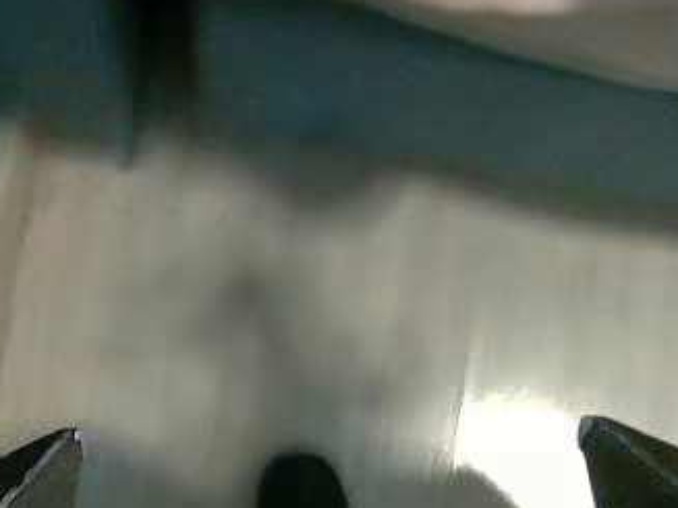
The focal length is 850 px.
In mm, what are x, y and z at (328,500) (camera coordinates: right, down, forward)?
(-9, 188, 632)

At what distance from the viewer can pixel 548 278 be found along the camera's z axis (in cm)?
70.2

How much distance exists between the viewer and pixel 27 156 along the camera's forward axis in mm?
617

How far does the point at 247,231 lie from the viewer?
0.68m

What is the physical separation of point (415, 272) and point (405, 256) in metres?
0.02

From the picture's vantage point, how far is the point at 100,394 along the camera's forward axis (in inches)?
25.22

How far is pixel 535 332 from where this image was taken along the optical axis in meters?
0.69

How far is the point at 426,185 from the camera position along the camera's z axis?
28.04 inches

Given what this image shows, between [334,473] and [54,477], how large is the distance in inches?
22.18

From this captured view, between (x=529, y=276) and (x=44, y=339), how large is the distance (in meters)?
0.39

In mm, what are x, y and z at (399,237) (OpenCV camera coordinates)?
(47, -12, 696)

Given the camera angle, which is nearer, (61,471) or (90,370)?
(61,471)

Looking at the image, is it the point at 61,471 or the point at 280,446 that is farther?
the point at 280,446

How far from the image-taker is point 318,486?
633 millimetres

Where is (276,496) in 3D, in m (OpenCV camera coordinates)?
(-0.048, 0.184, 0.628)

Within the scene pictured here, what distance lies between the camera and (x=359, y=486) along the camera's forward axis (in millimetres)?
653

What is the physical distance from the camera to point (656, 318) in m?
0.71

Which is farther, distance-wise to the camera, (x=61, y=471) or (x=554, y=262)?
(x=554, y=262)

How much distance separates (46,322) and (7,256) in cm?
6.9

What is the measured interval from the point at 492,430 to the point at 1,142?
426 millimetres
